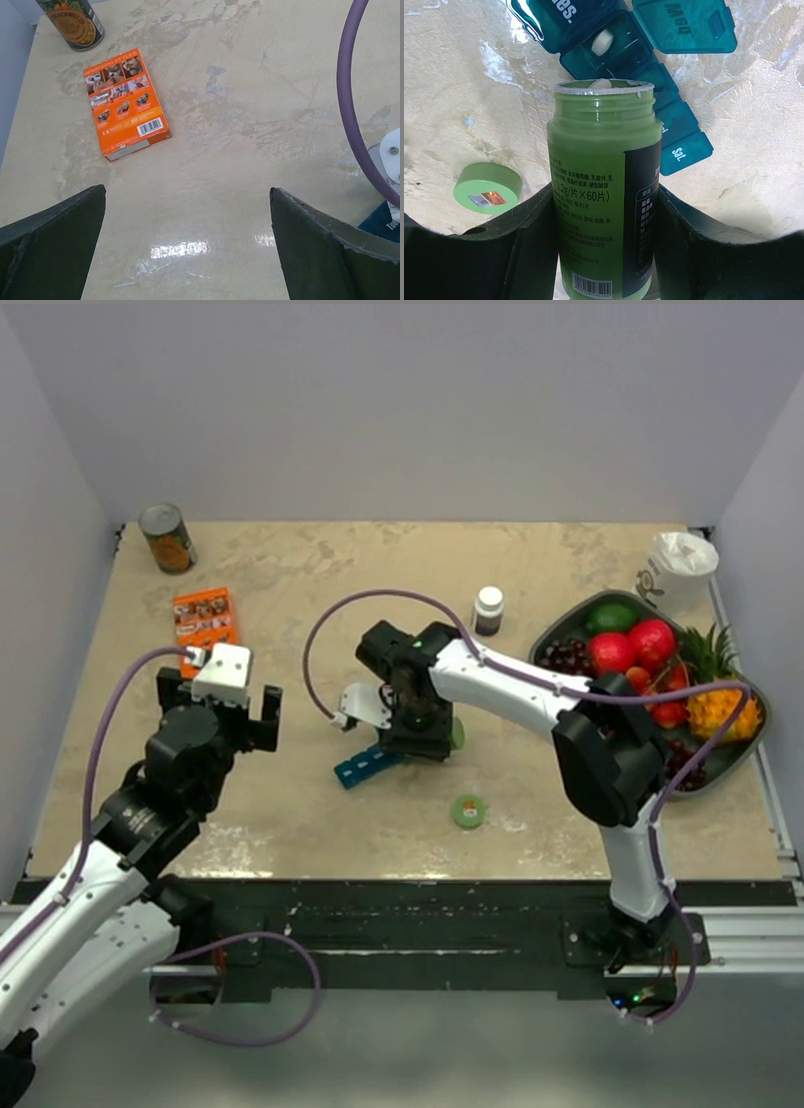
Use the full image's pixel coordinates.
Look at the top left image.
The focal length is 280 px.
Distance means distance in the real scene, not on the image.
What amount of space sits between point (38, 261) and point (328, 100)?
1.299 ft

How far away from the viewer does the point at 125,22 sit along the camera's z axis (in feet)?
1.77

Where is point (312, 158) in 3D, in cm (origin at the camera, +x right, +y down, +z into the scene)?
(14.4, 1.1, 35.9)

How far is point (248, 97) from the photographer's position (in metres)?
0.42

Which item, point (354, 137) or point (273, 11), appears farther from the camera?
point (273, 11)

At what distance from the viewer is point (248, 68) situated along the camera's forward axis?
17.32 inches

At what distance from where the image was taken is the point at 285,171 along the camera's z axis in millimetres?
358

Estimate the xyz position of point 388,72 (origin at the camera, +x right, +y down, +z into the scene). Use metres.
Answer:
(0.270, -0.112, 0.395)

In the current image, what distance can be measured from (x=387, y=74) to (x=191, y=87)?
286 millimetres

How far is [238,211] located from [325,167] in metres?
0.12

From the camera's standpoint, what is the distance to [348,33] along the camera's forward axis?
14.7cm

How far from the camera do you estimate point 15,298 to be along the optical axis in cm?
7.7

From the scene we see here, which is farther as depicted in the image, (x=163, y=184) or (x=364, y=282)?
(x=163, y=184)

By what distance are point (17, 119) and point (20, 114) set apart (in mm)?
12

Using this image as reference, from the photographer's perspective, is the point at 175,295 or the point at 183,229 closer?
the point at 175,295

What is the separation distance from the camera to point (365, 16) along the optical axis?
44.5 cm

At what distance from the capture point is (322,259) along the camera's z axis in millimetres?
85

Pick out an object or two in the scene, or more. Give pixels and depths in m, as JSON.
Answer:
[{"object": "orange box", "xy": [123, 104], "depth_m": 0.418}, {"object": "can", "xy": [67, 10], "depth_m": 0.450}]
